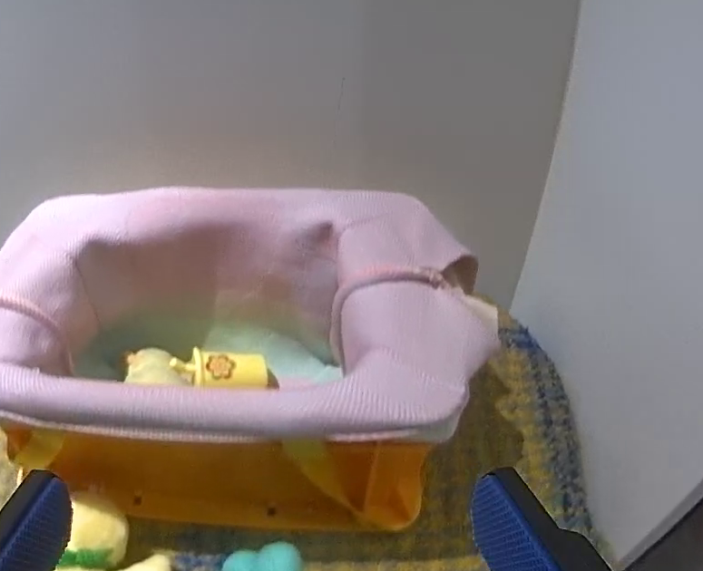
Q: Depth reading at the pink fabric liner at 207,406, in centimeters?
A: about 24.7cm
